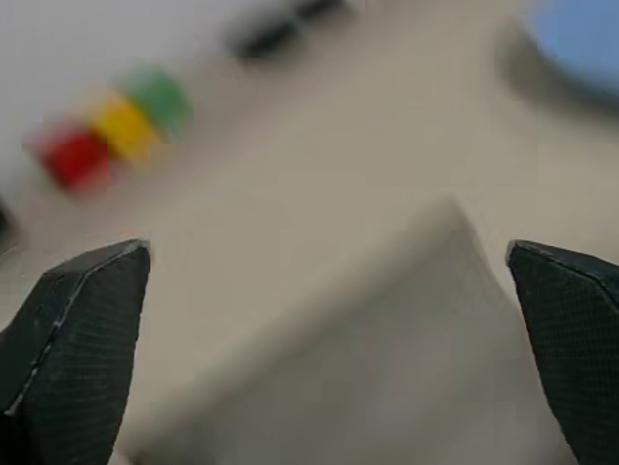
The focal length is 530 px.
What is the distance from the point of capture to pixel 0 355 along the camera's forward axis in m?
0.06

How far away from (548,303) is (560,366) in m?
0.01

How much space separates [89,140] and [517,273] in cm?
37.1

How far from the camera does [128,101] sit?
418 mm

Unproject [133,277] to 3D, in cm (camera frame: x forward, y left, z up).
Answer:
(9.4, 3.1, -0.8)

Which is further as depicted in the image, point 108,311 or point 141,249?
point 141,249

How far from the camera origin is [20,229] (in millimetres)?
387

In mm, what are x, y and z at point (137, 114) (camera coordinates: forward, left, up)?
(422, 139, 95)

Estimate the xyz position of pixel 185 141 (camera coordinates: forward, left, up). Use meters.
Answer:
(0.413, 0.097, 0.071)

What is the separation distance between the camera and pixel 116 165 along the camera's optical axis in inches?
16.48

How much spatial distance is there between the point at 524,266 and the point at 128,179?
1.139 feet

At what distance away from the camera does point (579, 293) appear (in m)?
0.08

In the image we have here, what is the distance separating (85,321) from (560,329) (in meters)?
0.07

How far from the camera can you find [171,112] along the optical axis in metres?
0.44

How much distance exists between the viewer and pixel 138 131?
425 millimetres

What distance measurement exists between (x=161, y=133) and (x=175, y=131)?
13 mm

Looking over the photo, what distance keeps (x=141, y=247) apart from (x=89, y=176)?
34.0cm

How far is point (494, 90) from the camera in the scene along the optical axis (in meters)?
0.33

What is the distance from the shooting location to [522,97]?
1.044 feet
